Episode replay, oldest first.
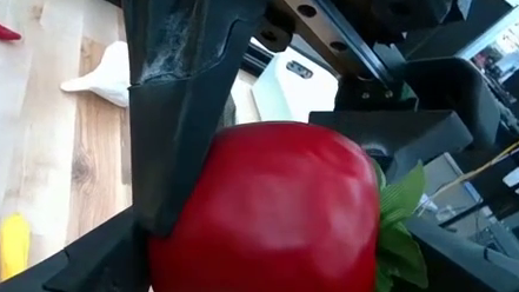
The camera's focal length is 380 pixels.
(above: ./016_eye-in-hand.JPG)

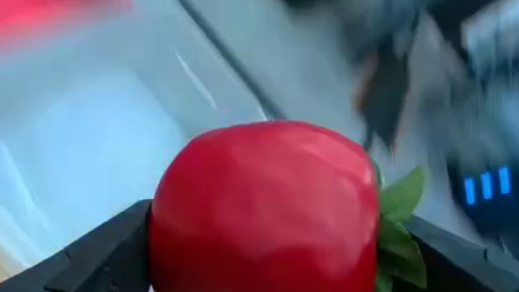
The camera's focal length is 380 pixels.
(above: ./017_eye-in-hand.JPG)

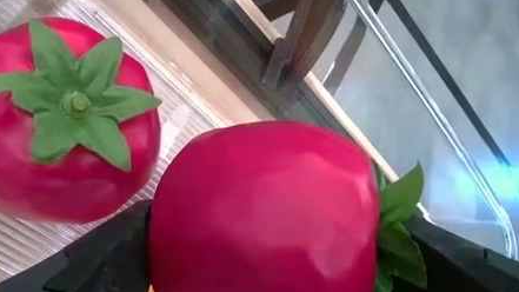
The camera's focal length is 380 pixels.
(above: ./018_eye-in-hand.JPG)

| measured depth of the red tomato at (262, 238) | 0.077 meters |
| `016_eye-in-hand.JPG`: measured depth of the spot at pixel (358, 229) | 0.081 meters |
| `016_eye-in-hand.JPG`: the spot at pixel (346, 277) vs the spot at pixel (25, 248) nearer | The spot at pixel (346, 277) |
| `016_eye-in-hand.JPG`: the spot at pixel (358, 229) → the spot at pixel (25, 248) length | 0.221 meters |
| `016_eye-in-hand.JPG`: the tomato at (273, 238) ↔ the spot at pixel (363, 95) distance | 0.102 meters |
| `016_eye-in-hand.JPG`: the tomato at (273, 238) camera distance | 0.078 meters |
